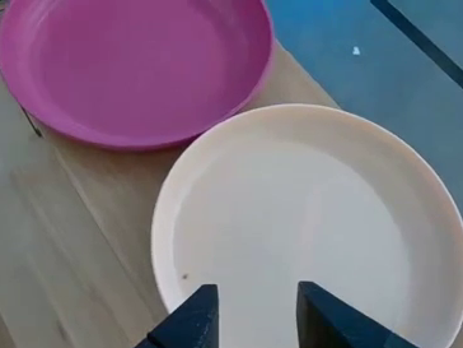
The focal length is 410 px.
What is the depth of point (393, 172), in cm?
26.8
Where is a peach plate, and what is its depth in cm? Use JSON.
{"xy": [314, 242], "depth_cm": 26.7}
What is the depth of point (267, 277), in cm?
25.7
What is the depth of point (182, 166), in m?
0.255
